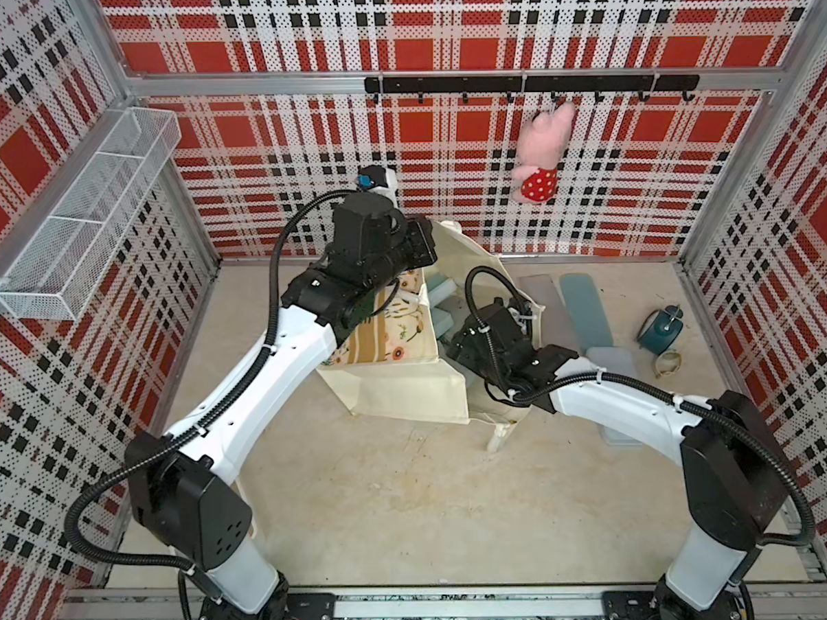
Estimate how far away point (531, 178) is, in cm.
99.7
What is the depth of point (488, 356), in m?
0.678
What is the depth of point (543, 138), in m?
0.933
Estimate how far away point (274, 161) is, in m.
1.070
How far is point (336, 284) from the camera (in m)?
0.572
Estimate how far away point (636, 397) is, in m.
0.545
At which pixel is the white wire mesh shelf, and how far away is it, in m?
(57, 279), 0.695 m
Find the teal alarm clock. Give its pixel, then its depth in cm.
(663, 329), 99.5 cm
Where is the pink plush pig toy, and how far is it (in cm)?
(543, 139), 93.6 cm
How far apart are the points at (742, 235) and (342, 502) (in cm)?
97.9
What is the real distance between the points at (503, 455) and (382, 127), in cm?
68.0
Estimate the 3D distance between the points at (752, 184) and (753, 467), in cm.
77.3
